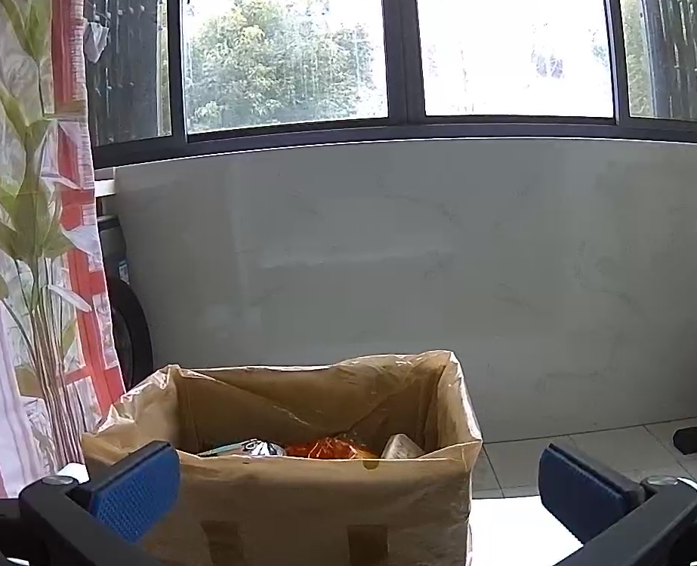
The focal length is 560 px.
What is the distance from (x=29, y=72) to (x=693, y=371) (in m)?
2.102

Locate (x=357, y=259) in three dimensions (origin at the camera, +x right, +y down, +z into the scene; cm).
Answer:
(2.7, -7.1, 168.1)

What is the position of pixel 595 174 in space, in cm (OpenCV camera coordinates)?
(76.4, -34.4, 161.4)

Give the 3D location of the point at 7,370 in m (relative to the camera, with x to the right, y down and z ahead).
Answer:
(-0.512, 0.126, 0.729)

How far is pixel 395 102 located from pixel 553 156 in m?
0.524

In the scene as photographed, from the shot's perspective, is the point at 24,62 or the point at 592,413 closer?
the point at 24,62

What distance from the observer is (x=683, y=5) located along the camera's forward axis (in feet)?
5.498

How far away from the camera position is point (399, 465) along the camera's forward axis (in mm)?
357

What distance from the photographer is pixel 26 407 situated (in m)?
0.762

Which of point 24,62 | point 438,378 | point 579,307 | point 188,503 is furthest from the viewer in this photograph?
point 579,307

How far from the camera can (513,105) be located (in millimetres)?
1719

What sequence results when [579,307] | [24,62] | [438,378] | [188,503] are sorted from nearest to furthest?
[188,503] → [438,378] → [24,62] → [579,307]

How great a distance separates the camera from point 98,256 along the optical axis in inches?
39.13

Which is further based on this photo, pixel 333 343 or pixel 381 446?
pixel 333 343

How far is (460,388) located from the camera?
1.507 feet

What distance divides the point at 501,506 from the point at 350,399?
0.862ft

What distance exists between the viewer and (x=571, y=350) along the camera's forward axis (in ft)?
5.678

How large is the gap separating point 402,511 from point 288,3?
1.689 metres

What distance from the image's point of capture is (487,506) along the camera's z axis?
2.121 feet

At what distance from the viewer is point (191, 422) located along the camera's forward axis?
574mm

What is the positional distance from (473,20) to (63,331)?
151.3 centimetres

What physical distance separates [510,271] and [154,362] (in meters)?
1.168

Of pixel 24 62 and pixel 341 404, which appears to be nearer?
pixel 341 404
